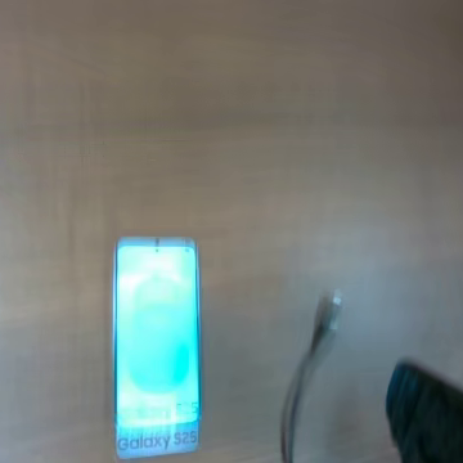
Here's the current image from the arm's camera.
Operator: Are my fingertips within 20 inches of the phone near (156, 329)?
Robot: Yep
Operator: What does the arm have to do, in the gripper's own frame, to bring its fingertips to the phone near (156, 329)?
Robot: Left: 1.2 inches, down: 5.9 inches, forward: 8.0 inches
